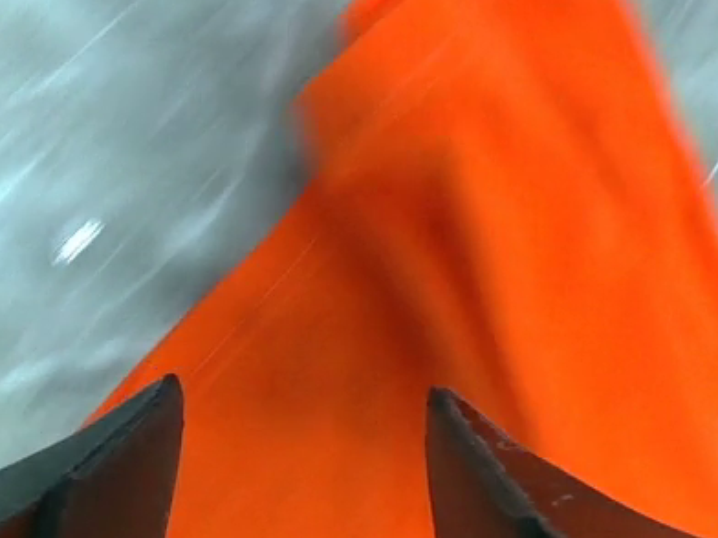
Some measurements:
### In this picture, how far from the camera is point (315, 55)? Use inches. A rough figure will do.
7 inches

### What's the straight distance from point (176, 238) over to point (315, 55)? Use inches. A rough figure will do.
2 inches

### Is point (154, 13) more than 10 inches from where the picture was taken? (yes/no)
no

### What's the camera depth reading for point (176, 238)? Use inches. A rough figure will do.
7 inches

